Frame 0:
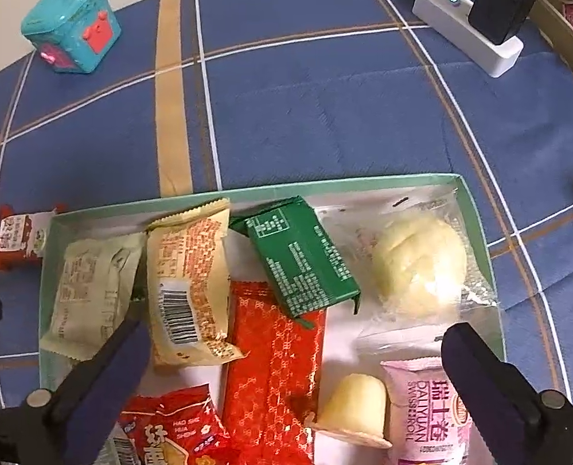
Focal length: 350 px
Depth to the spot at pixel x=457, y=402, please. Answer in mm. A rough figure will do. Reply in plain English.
The spot at pixel x=457, y=402 sits about 159 millimetres away.
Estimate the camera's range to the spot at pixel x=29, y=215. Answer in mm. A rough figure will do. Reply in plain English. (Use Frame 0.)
Roughly 228 millimetres.
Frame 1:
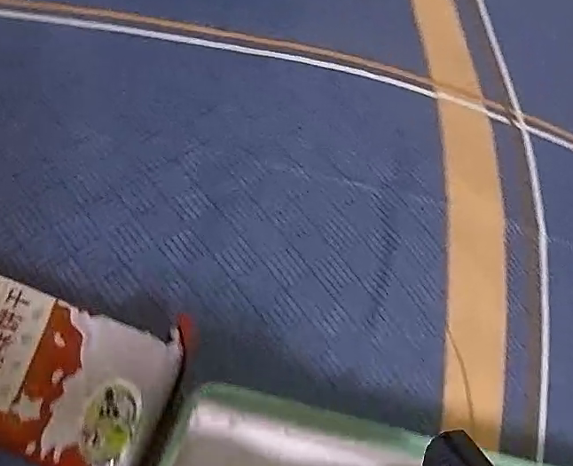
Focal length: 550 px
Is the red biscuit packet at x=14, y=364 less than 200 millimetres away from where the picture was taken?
Yep
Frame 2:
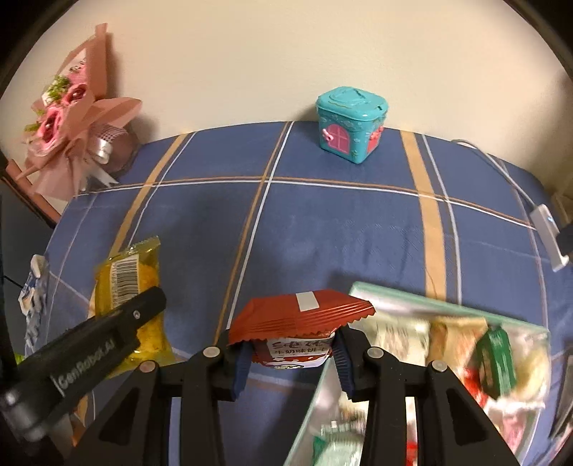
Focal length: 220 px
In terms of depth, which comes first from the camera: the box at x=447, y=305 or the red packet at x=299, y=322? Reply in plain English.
The closer one is the red packet.
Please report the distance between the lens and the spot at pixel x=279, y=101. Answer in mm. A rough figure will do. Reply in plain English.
That's 313 millimetres.
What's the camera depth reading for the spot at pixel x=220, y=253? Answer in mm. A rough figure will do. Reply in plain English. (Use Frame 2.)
I'd say 236 millimetres.
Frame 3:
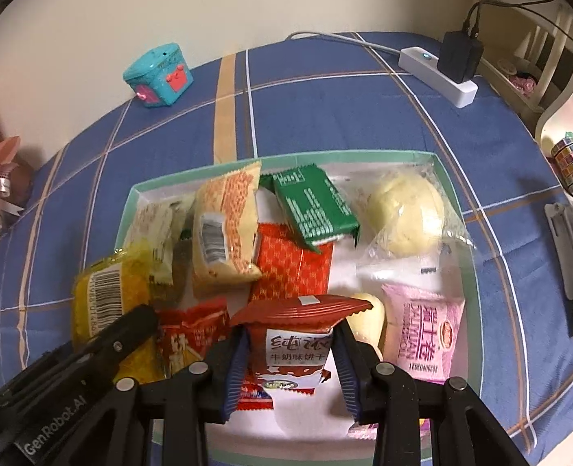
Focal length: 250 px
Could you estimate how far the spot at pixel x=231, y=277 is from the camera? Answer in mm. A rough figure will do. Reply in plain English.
I'd estimate 161 millimetres.
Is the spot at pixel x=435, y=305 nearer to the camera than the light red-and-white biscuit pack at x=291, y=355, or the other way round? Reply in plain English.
I'd say the light red-and-white biscuit pack at x=291, y=355.
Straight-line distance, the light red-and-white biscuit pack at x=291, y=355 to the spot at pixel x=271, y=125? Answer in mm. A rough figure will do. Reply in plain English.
They're about 230 millimetres apart.
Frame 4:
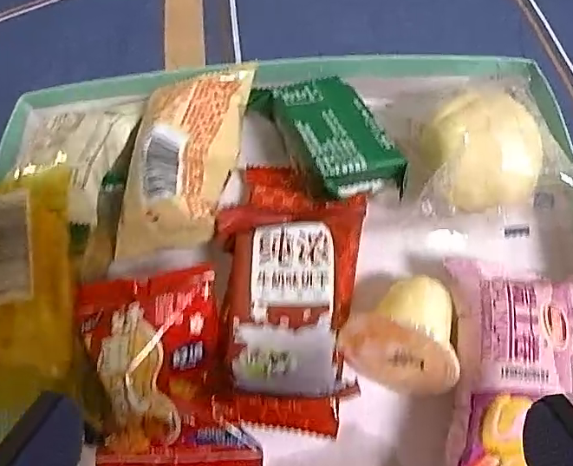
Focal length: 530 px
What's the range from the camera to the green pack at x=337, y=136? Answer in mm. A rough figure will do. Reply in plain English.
230 millimetres.
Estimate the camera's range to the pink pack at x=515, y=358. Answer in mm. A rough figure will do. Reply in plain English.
Roughly 179 millimetres.
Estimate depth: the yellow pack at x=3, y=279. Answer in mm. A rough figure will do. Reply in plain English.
It's 177 millimetres away.
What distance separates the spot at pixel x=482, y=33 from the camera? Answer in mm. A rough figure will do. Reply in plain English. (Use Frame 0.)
The depth is 250 millimetres.
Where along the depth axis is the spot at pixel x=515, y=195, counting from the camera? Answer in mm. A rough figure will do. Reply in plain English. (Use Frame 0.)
The camera is 230 millimetres from the spot at pixel x=515, y=195.
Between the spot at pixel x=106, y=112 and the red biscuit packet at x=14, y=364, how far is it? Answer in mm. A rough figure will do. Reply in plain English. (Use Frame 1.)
About 93 millimetres apart.
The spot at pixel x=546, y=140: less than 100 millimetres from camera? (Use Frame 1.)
Nope
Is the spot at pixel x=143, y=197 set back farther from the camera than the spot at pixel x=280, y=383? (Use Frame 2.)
Yep
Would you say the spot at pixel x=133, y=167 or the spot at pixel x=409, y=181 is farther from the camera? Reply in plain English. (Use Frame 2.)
The spot at pixel x=133, y=167 sits farther back.
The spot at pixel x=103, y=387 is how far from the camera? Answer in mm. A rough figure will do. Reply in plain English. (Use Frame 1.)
Looks like 115 millimetres.
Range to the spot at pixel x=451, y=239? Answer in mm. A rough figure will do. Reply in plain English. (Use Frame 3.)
131 millimetres.
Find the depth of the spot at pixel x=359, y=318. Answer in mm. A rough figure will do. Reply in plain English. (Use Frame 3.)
That's 141 millimetres.
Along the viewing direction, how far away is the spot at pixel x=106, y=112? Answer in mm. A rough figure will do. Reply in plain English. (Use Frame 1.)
Estimated at 172 millimetres.
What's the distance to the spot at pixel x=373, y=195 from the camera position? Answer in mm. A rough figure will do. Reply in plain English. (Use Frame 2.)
The spot at pixel x=373, y=195 sits about 247 millimetres away.
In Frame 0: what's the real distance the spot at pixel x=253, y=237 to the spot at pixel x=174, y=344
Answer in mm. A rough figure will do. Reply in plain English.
It's about 74 millimetres.
